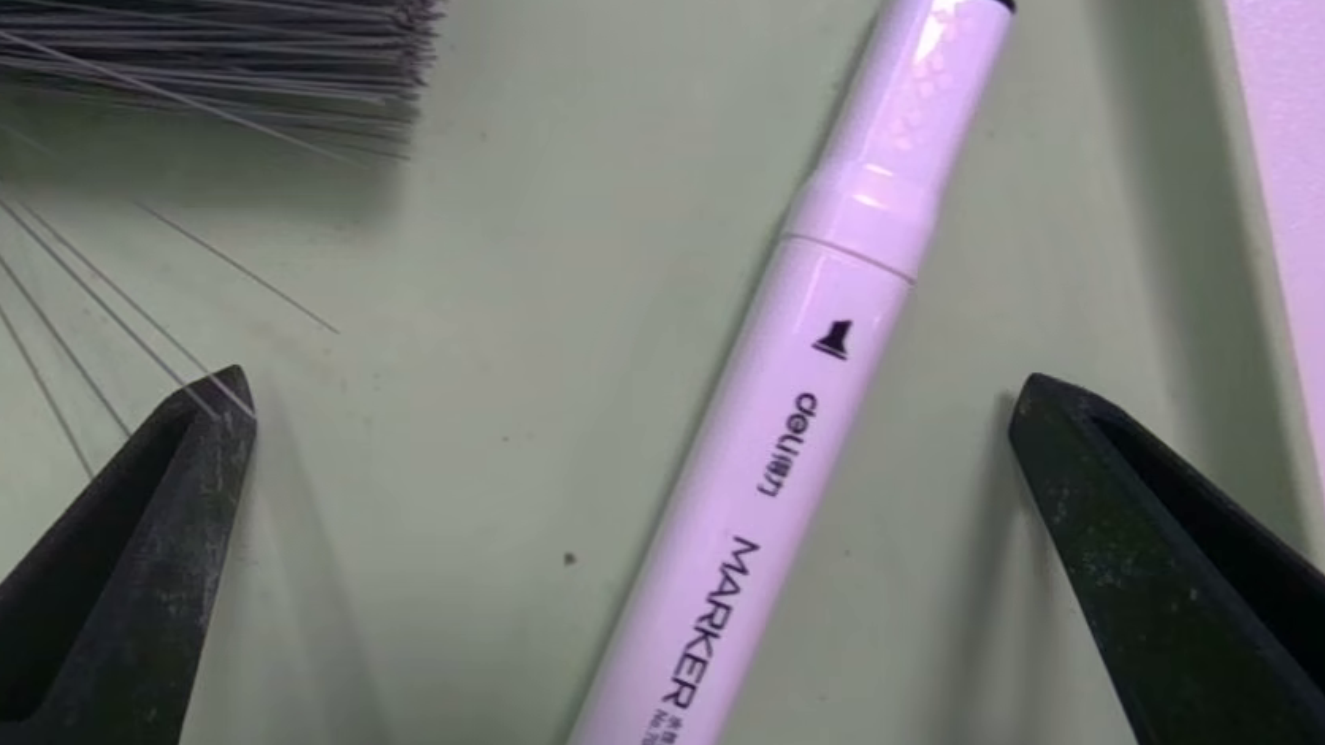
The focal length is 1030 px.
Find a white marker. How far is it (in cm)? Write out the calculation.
Pixel: (855, 235)
Opposite edges: (691, 452), (817, 504)
Size in pixels = sqrt((817 - 691)^2 + (504 - 452)^2) = 136 px
Real size ≈ 1.5 cm
Depth = focal length * real size / size in pixels = 1030 * 1.5 / 136 = 11.4 cm
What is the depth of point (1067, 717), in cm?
13.2
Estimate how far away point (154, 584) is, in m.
0.09
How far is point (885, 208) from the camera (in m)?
0.11
